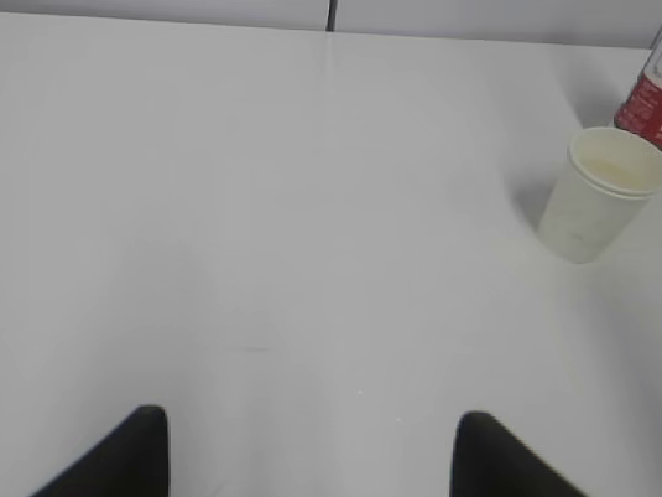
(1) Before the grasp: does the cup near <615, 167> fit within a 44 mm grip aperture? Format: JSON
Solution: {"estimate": false}
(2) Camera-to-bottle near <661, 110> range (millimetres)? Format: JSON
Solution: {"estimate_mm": 503}
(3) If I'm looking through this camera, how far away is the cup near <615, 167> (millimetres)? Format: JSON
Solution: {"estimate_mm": 438}
